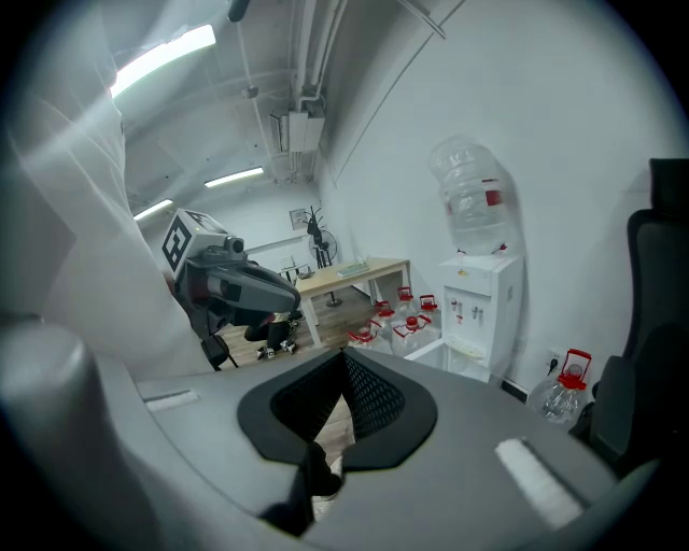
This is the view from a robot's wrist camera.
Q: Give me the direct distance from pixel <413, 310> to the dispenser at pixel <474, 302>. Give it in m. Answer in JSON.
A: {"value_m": 0.67}
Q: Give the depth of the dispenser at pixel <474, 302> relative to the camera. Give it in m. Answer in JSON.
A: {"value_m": 0.57}
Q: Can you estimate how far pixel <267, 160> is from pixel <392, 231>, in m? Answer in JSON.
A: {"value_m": 3.66}
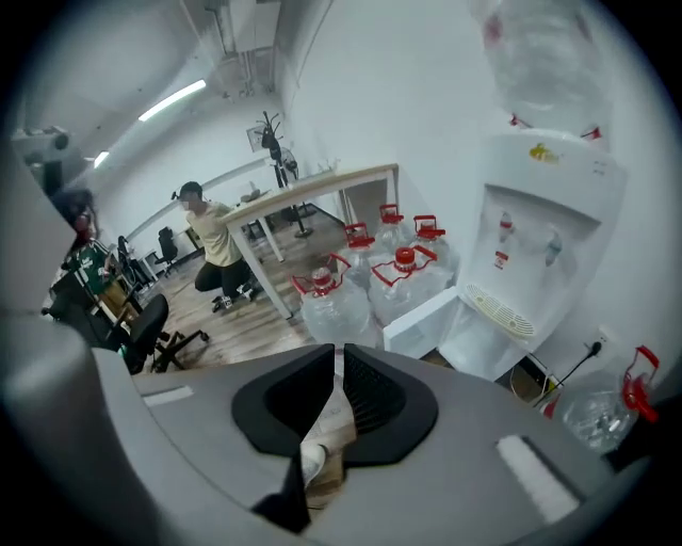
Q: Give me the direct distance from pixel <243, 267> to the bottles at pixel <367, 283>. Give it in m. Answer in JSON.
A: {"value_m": 1.46}
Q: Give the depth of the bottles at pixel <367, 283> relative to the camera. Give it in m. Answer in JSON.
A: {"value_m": 0.64}
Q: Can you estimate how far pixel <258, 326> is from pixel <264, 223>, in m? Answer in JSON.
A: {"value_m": 1.06}
